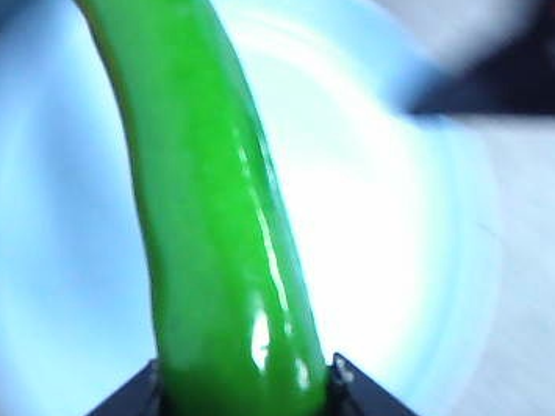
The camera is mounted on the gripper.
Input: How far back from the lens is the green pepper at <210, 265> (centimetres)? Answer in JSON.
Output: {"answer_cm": 11.1}
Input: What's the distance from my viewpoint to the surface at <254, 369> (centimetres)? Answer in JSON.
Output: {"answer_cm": 10.7}
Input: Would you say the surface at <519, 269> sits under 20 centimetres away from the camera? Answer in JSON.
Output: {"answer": false}
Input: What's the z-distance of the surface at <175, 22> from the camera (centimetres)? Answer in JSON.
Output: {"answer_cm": 12.5}
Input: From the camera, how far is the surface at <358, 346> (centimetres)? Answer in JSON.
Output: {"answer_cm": 37.0}
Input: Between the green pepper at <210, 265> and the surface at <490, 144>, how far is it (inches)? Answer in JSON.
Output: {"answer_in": 14.8}
